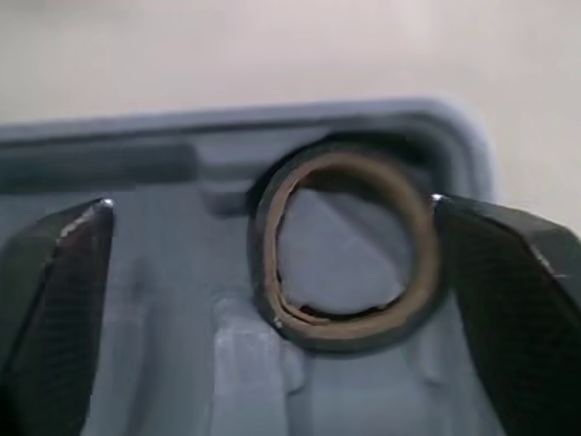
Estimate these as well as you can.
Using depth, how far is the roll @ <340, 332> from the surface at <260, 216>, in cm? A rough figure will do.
3

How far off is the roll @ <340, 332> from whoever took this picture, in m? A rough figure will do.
0.12

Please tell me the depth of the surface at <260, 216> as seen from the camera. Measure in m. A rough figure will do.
0.11

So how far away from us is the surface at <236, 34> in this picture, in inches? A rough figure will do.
5

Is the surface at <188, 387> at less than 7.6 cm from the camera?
Nope

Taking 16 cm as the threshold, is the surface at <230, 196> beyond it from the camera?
Nope

